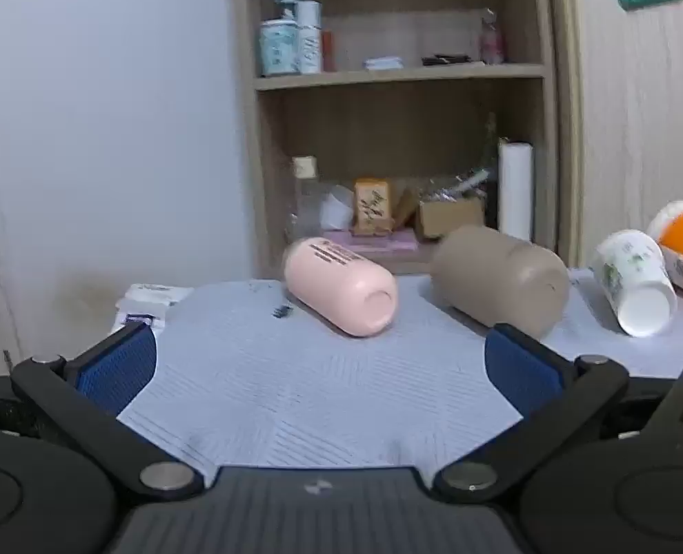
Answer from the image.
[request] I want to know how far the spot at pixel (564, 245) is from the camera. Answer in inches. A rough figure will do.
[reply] That's 30 in.
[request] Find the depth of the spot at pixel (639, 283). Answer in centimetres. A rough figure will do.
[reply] About 36 cm.
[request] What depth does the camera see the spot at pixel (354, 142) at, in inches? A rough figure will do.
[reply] About 40 in from the camera.
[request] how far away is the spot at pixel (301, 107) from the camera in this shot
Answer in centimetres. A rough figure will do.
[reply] Maybe 100 cm.
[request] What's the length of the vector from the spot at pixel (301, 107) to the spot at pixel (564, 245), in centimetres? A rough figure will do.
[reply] It comes to 58 cm.
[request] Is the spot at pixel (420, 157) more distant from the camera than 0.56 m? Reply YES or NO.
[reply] YES
